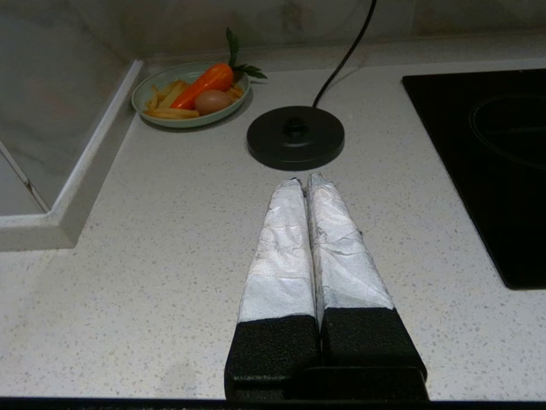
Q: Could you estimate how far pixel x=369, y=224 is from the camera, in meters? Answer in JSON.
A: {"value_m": 0.413}
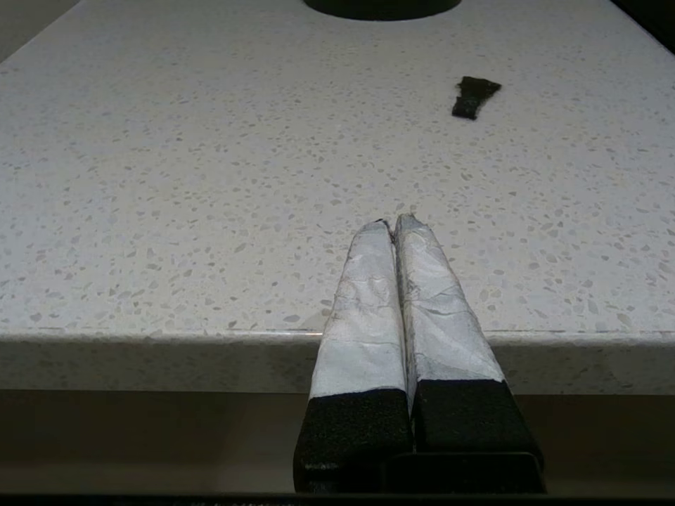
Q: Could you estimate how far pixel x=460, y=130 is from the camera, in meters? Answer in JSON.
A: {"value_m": 0.236}
